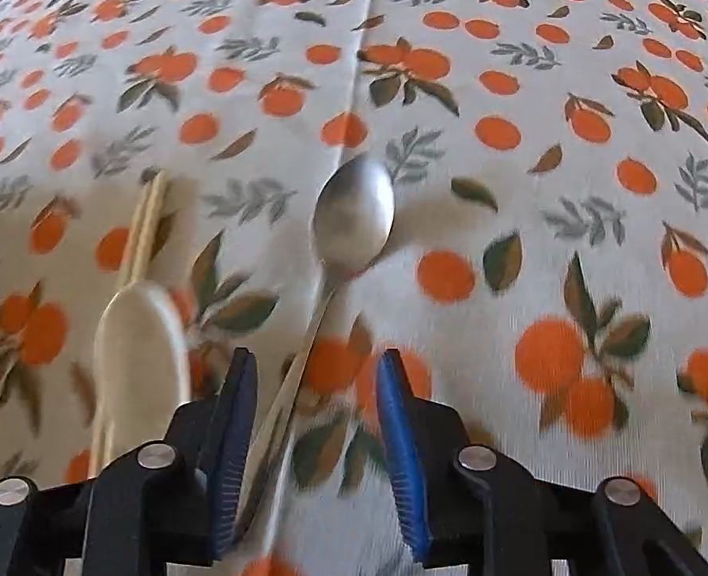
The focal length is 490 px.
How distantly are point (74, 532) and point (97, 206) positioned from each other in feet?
0.554

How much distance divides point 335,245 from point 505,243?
0.064 m

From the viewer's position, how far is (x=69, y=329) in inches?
6.63

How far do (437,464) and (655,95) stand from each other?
0.239 metres

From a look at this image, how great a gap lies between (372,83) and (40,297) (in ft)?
0.600

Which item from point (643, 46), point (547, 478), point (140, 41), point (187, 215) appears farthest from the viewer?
point (140, 41)

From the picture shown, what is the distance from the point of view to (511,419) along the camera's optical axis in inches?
5.77

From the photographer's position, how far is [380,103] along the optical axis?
0.215 m

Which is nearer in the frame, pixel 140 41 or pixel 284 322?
pixel 284 322

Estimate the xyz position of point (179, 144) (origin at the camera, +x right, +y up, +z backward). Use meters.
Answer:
(-0.081, 0.067, -0.211)

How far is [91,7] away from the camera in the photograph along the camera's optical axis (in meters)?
0.299

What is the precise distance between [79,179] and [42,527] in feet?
0.621

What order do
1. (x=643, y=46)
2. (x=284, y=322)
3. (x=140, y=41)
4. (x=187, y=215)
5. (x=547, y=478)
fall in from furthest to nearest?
(x=140, y=41) → (x=643, y=46) → (x=187, y=215) → (x=284, y=322) → (x=547, y=478)

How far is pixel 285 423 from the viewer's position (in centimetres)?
15.0

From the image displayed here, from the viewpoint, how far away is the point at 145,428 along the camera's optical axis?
146mm

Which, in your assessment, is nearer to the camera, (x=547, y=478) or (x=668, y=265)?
(x=547, y=478)

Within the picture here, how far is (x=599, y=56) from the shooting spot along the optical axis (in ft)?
0.752

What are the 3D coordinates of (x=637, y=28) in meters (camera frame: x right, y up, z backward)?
(0.189, 0.161, -0.244)

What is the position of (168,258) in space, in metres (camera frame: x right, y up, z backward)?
(-0.073, 0.011, -0.182)

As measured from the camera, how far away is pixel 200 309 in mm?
171

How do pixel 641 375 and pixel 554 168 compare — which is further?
pixel 554 168

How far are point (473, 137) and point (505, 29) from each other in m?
0.097

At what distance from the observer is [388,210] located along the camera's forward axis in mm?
176
